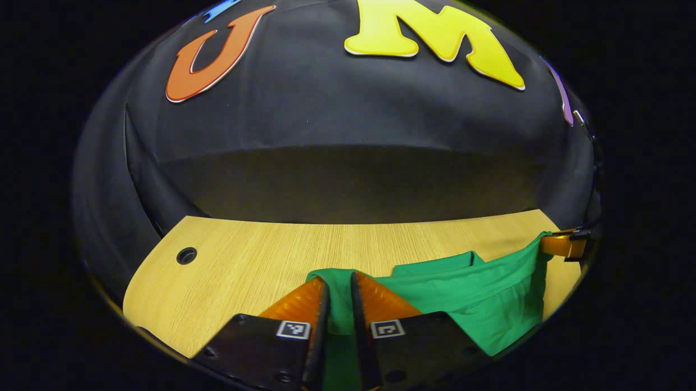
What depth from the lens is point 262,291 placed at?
196mm

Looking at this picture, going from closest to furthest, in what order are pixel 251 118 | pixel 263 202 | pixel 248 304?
pixel 248 304, pixel 251 118, pixel 263 202

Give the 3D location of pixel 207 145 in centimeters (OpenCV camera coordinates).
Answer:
(-25.4, -10.5, 24.2)

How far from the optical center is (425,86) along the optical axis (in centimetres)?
19.4

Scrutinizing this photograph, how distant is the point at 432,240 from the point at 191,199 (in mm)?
530

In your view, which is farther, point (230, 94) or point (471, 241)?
point (471, 241)

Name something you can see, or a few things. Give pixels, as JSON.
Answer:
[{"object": "green shirt", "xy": [481, 298]}]

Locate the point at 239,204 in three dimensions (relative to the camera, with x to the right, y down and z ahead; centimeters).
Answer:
(-21.3, 1.8, 30.7)

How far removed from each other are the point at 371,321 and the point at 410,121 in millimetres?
256

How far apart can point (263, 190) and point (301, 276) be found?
6.80 inches

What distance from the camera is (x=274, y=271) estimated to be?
0.751ft

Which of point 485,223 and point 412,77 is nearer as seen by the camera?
point 412,77

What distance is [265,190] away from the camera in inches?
11.28

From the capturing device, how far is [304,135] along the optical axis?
0.238 metres

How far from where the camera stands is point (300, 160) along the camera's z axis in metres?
0.257

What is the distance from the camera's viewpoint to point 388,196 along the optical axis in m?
0.288

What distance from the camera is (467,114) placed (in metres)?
0.204

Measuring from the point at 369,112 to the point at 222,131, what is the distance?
0.239 m
